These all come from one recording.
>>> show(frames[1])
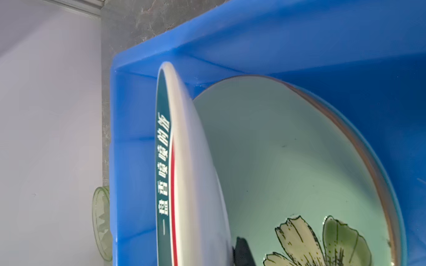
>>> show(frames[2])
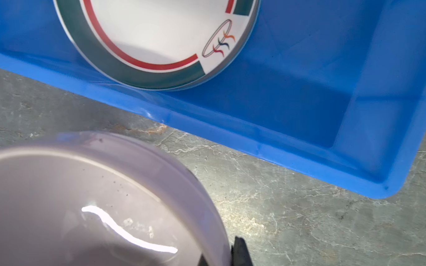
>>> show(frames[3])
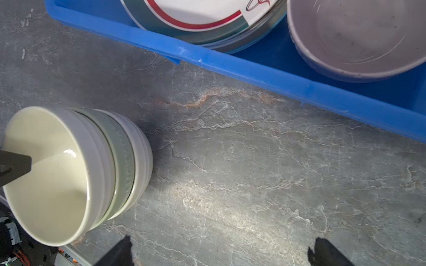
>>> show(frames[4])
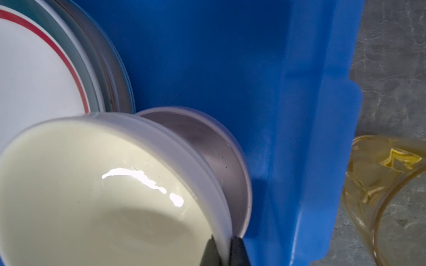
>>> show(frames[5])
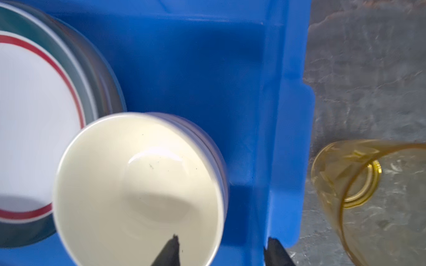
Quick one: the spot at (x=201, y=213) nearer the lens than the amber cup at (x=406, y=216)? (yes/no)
Yes
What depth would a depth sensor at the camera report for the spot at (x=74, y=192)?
Roughly 15.0 centimeters
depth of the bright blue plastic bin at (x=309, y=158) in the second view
Roughly 16.1 centimeters
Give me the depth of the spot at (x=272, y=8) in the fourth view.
Roughly 17.3 centimeters
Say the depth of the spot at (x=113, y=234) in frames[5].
Roughly 16.5 centimeters
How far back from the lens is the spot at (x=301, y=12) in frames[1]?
Roughly 8.0 centimeters
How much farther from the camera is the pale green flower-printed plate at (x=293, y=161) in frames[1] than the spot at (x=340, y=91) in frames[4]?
4.6 centimeters
